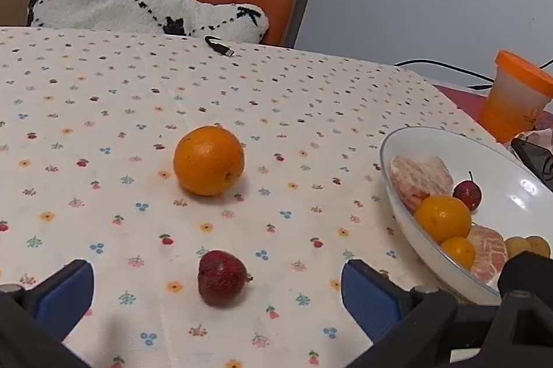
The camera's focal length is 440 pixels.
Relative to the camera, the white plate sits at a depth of 317 mm.
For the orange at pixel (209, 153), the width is 42 mm.
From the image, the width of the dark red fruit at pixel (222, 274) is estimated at 24 mm.
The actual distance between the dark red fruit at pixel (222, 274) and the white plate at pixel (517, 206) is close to 287 mm.
